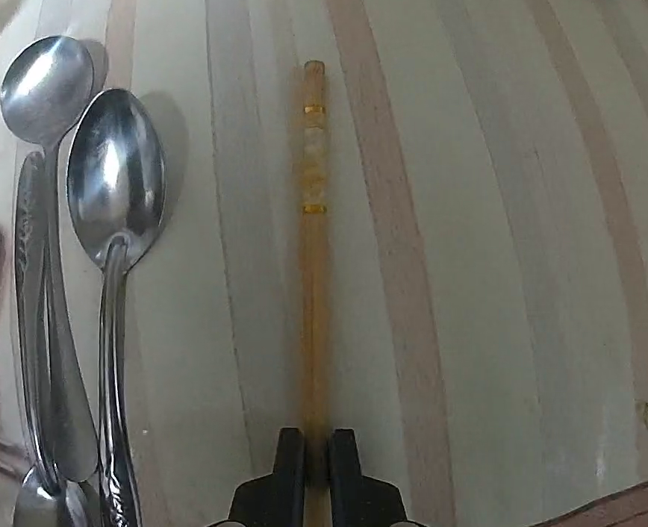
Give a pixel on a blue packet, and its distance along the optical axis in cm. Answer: This image doesn't seem to have a blue packet in it.
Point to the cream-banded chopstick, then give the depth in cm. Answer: [313, 281], 12.9 centimetres
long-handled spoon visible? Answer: Yep.
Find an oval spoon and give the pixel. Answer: [113, 239]
